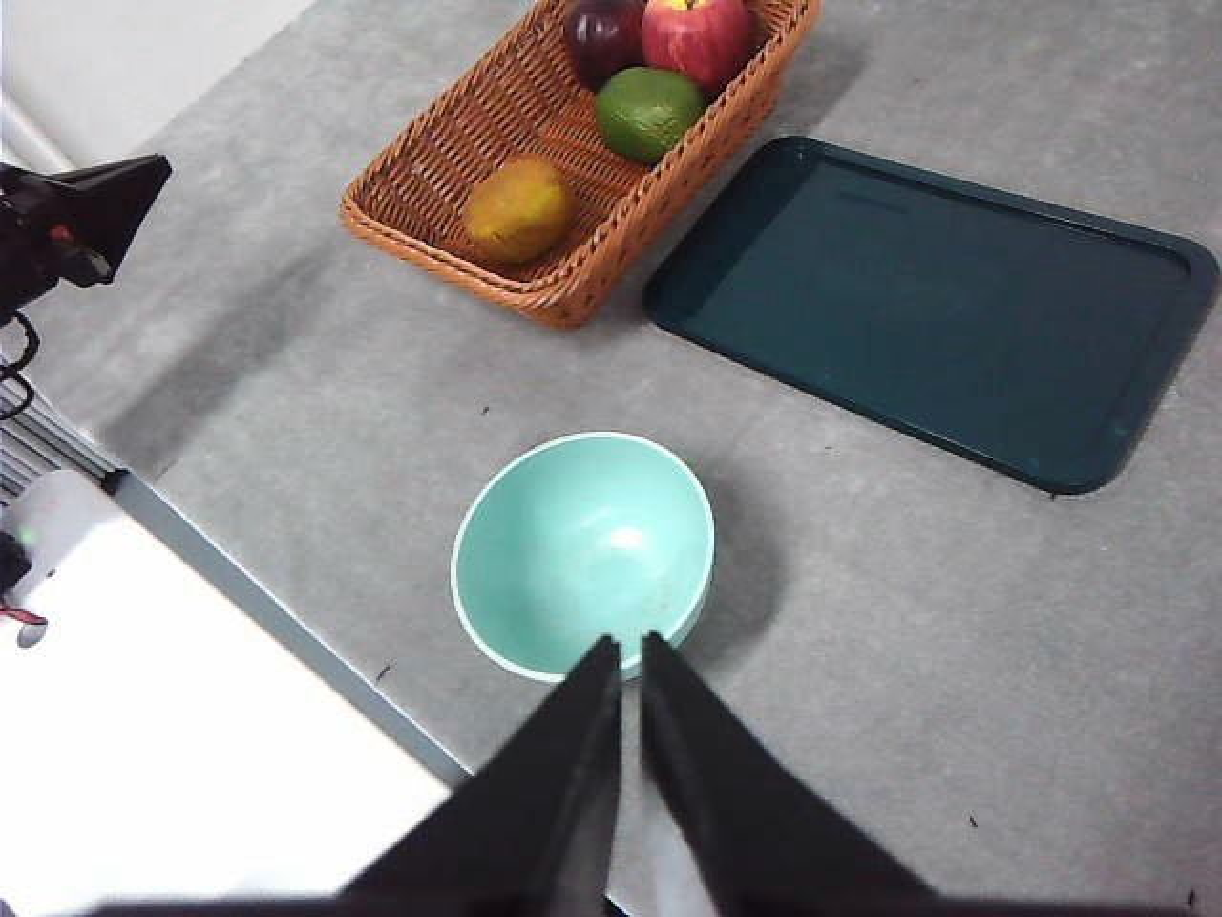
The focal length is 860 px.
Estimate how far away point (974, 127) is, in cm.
52.4
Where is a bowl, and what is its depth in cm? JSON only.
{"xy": [583, 553], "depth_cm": 42.5}
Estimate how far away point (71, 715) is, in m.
0.457
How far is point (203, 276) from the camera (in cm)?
62.9
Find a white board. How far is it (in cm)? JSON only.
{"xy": [170, 726], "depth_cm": 44.0}
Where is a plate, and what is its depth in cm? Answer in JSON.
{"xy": [936, 304], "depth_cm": 46.0}
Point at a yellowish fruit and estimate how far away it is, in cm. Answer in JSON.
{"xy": [516, 207], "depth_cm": 50.9}
